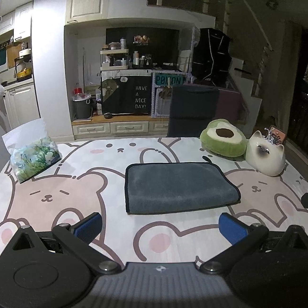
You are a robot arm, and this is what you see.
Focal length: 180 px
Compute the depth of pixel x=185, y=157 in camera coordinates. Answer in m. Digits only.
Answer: 0.612
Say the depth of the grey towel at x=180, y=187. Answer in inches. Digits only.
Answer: 18.2
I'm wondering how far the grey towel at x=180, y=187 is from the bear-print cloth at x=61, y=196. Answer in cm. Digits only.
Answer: 32.6
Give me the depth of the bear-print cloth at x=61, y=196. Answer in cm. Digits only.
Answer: 42.8
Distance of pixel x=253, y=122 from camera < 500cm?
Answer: Yes
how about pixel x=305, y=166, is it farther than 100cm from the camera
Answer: Yes
